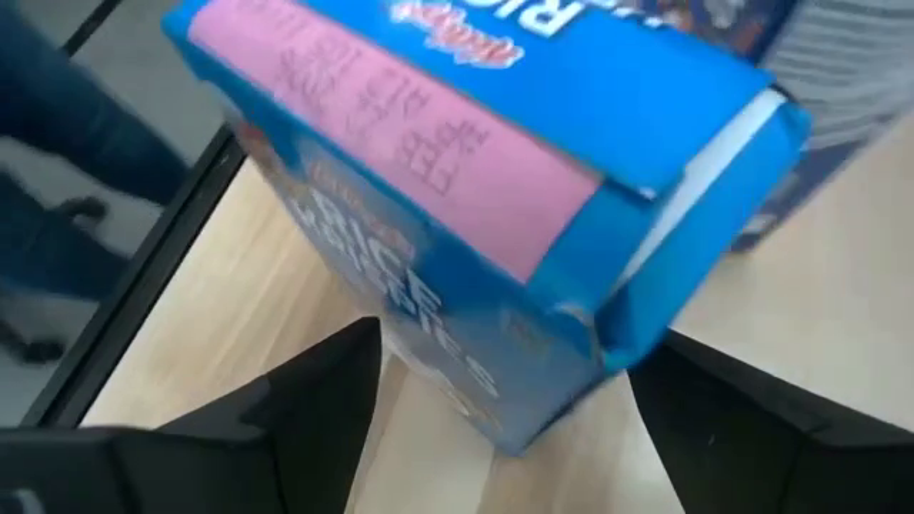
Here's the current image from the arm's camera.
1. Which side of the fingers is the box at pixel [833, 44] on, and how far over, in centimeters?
5.0 cm right
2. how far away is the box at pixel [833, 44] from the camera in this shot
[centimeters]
7.4 cm
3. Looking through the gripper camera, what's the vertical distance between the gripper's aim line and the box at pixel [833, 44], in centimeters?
6.2 cm up
